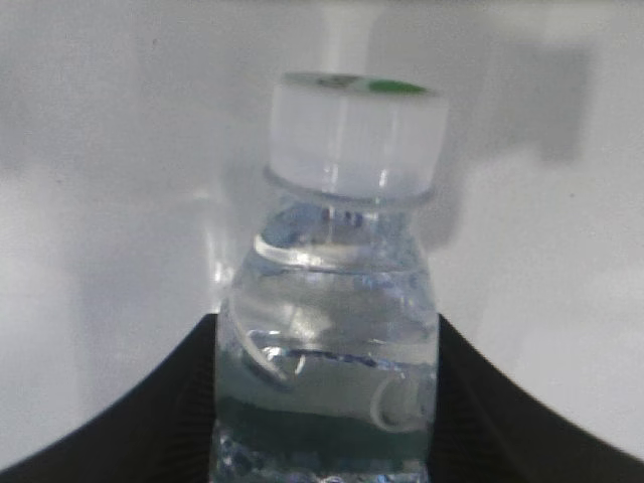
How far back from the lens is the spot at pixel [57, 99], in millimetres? Approx. 116 millimeters
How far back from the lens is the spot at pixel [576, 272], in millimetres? Approx. 138 millimeters
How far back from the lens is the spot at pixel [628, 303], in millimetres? Approx. 142 millimeters
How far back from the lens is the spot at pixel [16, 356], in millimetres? Approx. 144 millimeters
